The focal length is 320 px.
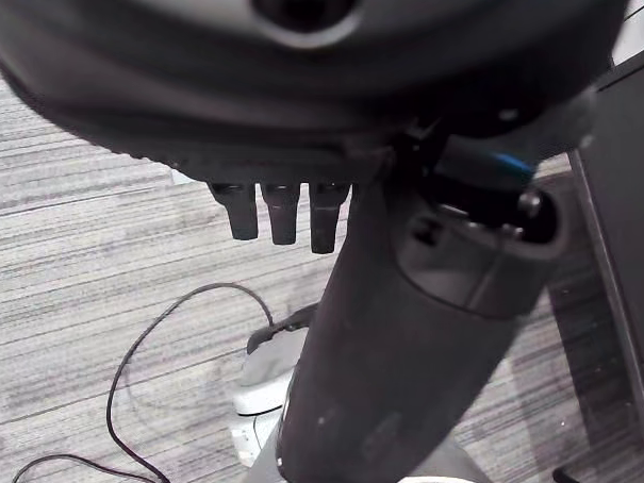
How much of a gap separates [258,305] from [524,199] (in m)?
0.599

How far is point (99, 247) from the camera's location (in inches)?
22.18

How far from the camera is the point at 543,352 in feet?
2.531

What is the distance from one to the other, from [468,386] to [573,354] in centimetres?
97.2

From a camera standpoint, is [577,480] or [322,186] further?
[577,480]

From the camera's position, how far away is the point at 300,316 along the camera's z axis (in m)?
0.632

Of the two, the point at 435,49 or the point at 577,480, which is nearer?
the point at 435,49

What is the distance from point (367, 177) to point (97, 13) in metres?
0.047

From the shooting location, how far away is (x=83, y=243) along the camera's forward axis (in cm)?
55.8

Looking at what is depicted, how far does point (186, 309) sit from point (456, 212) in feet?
2.006

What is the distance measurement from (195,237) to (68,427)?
37.8cm

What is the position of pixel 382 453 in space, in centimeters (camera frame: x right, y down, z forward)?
(1.6, 5.8, 8.4)

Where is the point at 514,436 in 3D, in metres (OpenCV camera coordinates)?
(0.449, 0.456, 0.732)

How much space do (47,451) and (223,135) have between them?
0.735m

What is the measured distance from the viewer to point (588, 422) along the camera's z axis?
0.785 m

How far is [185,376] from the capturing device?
57.2cm

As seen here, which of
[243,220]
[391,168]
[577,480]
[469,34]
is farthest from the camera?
[577,480]

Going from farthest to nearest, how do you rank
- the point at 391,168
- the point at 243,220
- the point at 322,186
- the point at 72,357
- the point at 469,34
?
1. the point at 72,357
2. the point at 243,220
3. the point at 322,186
4. the point at 391,168
5. the point at 469,34

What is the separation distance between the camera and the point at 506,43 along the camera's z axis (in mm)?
37

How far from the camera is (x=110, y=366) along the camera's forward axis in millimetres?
542

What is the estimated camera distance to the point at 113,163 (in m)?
0.585

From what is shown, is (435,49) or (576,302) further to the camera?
(576,302)

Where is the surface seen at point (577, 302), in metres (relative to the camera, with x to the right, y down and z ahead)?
(0.645, 0.155, 0.810)
